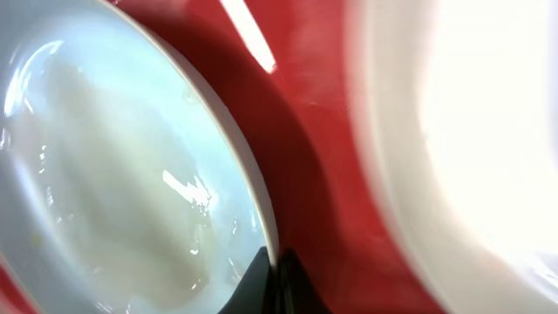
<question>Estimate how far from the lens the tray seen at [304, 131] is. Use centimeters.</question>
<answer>~8.8 cm</answer>
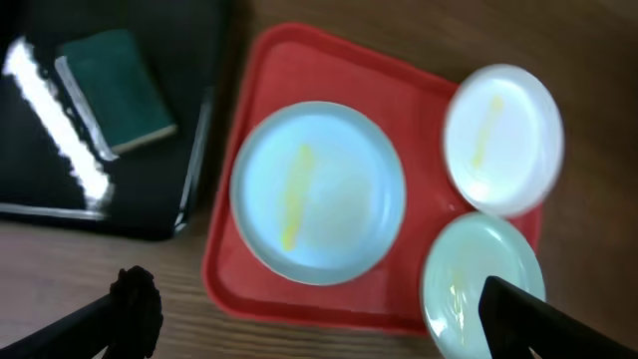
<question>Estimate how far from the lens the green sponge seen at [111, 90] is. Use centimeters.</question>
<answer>~26.1 cm</answer>
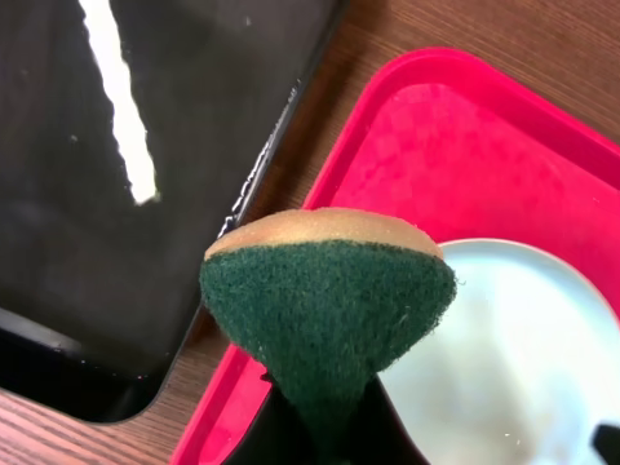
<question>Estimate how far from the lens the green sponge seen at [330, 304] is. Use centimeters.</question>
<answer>~7.1 cm</answer>
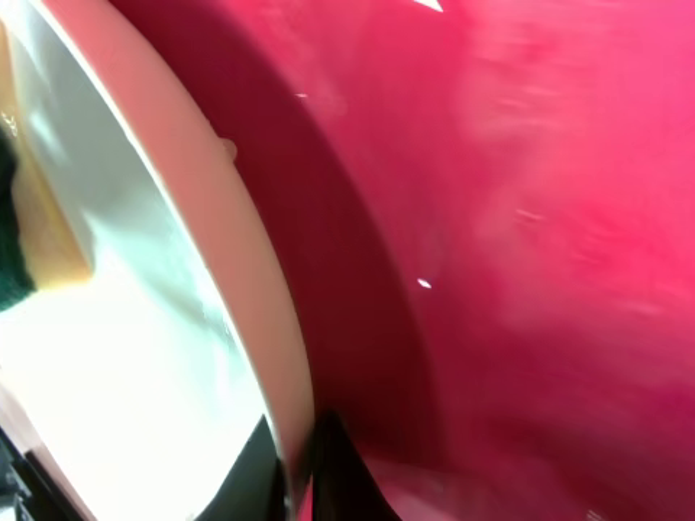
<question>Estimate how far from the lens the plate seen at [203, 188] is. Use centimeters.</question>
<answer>~7.3 cm</answer>
